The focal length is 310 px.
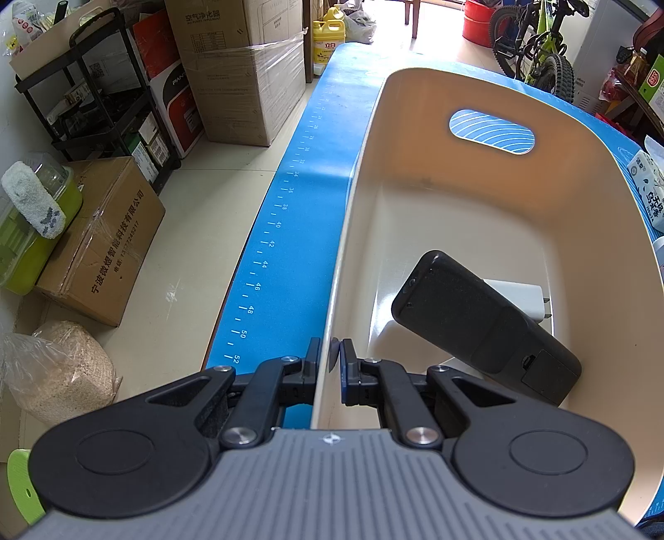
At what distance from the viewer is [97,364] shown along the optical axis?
0.554 metres

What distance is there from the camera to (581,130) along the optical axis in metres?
0.175

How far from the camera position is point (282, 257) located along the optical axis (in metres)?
0.253

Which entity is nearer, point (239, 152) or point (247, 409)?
point (247, 409)

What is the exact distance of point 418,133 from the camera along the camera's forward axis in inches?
9.23

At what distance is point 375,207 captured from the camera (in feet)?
0.843

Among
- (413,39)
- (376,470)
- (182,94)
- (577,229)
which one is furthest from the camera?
(413,39)

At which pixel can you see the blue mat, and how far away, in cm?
(299, 216), 27.1 cm

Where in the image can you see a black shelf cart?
(100,83)

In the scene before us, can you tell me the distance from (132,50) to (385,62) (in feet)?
2.161

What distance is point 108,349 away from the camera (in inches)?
25.07

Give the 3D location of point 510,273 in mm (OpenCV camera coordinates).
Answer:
(156, 1, 241)

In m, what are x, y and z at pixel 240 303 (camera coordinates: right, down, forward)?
(-0.073, 0.024, 0.235)

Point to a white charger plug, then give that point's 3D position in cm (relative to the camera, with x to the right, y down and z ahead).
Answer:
[523,298], at (12.9, 1.7, 18.2)

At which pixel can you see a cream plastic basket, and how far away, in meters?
(414, 194), 0.275 meters

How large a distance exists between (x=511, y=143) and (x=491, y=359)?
299 millimetres

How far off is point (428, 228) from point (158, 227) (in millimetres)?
806

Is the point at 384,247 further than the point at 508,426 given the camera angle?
Yes

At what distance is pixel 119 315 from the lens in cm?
66.4

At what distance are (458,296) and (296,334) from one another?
118 millimetres

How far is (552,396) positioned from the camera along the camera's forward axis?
0.157 metres
